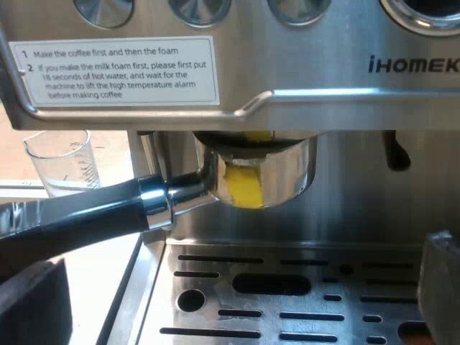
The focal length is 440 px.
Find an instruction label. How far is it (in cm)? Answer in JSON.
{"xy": [165, 71], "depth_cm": 15.0}
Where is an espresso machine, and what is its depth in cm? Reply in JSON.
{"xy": [291, 125], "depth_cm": 15.9}
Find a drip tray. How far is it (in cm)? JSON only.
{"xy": [218, 294], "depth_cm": 31.2}
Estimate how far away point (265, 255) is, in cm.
33.8
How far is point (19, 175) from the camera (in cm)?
53.3
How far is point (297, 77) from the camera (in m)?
0.148
